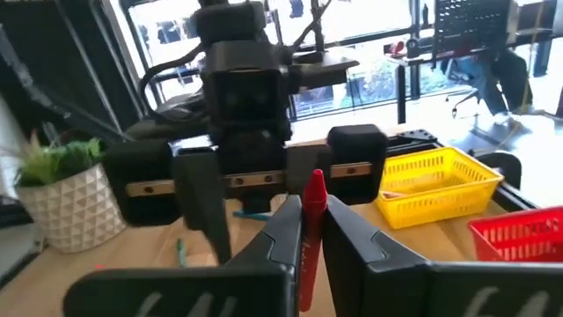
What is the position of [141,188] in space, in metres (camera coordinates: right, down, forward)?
(-0.089, 0.018, 0.173)

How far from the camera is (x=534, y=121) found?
99.90 inches

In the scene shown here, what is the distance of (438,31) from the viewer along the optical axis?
1.875 meters

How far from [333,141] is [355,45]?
3.301 metres

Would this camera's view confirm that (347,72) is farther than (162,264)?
Yes

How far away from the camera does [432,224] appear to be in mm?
379

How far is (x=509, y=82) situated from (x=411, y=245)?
8.960ft

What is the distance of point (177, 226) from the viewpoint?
483 mm

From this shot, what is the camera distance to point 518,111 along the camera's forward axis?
2456mm

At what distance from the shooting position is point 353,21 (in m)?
3.128

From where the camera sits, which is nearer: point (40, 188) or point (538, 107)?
point (40, 188)

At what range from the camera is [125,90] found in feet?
9.536

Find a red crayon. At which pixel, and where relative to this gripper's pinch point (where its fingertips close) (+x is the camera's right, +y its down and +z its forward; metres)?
[310, 224], offset (-0.003, 0.003, -0.016)

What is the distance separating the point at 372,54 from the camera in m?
3.159

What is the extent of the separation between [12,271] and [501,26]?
2.549m

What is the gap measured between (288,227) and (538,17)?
2.664 metres

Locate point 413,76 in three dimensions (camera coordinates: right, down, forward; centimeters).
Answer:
(141.4, -92.9, 317.0)

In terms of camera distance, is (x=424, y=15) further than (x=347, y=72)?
Yes
